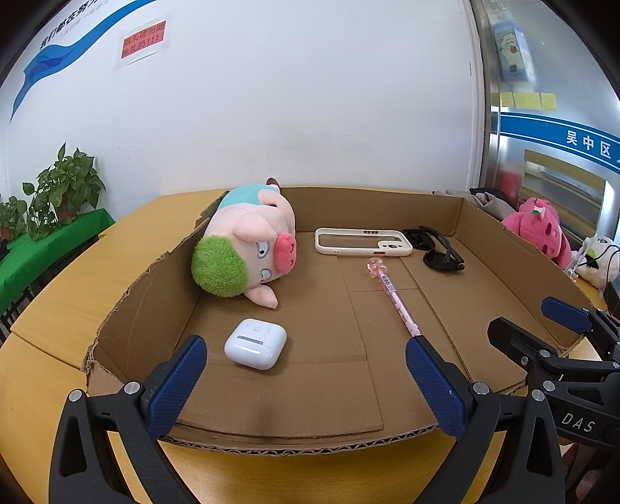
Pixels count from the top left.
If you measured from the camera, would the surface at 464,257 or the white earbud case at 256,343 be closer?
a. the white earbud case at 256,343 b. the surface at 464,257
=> a
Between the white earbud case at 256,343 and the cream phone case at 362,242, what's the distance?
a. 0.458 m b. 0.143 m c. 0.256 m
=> c
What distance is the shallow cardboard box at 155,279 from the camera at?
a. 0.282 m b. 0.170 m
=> b
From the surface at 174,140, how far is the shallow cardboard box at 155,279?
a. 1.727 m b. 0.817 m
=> b
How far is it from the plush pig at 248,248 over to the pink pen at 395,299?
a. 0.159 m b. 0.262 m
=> a
